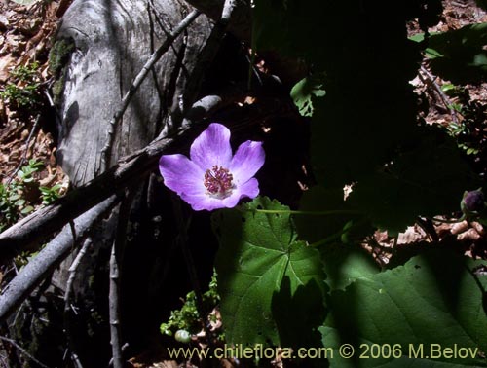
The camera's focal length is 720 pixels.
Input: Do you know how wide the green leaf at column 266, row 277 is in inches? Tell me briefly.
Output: 2.8 inches, roughly.
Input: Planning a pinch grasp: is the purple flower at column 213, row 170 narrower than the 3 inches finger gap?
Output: yes
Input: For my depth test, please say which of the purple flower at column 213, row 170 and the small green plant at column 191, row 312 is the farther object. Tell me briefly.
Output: The small green plant, by depth.
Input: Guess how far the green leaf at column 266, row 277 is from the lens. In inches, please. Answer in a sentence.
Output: It's about 13.9 inches away.
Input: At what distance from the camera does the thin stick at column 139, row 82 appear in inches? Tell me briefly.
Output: Around 17.3 inches.
